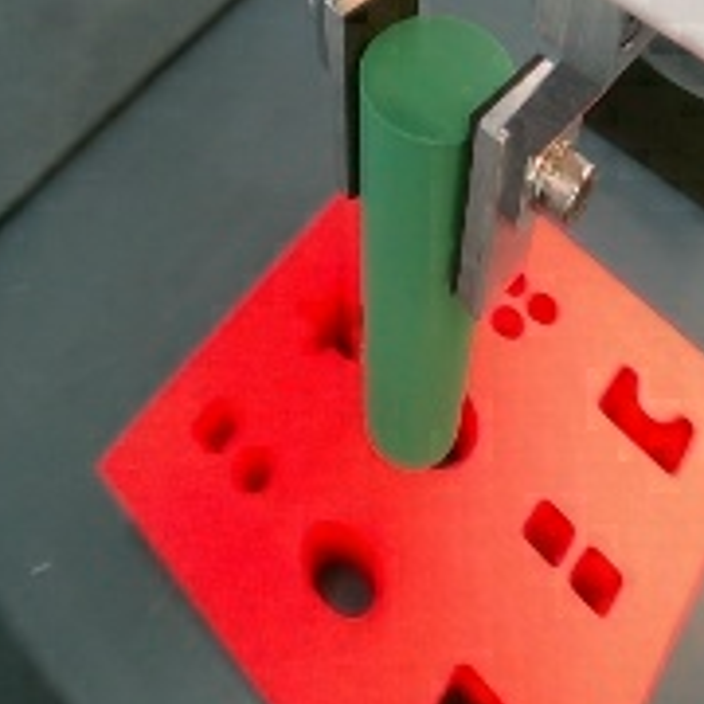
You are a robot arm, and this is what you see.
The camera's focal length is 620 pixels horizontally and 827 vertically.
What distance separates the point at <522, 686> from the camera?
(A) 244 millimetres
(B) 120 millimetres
A
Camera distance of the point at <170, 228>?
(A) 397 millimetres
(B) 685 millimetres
A
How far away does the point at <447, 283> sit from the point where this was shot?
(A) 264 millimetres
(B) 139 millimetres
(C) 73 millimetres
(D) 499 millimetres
B
